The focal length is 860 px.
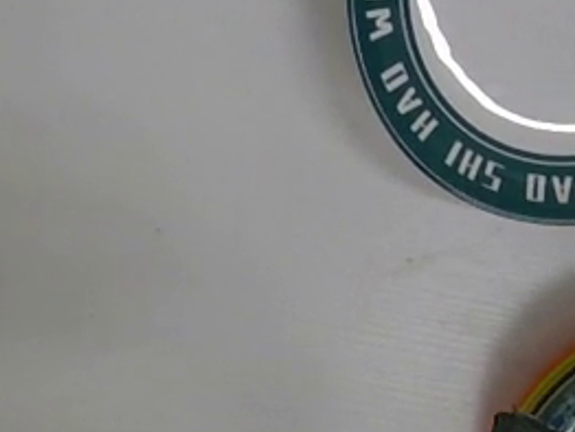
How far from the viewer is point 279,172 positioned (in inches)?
14.41

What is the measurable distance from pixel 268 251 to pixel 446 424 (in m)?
0.122

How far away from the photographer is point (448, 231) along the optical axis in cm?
37.5

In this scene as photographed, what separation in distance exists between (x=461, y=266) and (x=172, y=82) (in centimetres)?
14.7

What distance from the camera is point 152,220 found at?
1.216ft

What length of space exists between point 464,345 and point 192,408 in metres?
0.130

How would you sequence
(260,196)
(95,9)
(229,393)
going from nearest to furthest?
(95,9) → (260,196) → (229,393)

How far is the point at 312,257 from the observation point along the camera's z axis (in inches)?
14.84

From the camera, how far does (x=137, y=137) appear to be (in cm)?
36.0

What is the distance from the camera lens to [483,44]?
341mm

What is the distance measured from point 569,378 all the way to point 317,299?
0.384 ft

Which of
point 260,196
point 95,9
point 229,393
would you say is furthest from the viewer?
point 229,393

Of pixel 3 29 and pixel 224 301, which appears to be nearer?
pixel 3 29

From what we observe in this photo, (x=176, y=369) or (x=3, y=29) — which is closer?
(x=3, y=29)

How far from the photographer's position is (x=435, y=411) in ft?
1.315

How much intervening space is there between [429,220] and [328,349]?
0.074m

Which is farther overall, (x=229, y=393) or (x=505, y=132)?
(x=229, y=393)

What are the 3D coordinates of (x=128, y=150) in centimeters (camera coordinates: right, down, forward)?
(-6.6, -2.7, 36.2)

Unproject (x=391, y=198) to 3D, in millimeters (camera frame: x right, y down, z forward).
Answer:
(44, -7, 370)

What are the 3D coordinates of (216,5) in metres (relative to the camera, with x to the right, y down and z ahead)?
(-0.028, -0.081, 0.346)

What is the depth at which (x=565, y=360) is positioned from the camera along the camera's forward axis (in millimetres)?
383

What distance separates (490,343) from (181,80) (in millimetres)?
180

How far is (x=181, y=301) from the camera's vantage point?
15.04 inches
